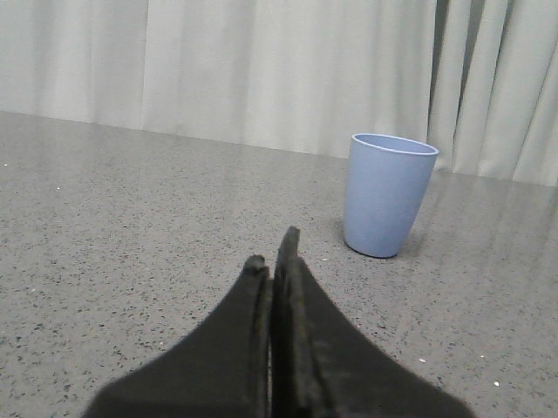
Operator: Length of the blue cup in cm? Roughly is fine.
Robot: 12 cm
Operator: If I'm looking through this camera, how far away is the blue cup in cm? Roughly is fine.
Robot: 36 cm
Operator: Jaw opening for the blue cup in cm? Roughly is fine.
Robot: 7 cm
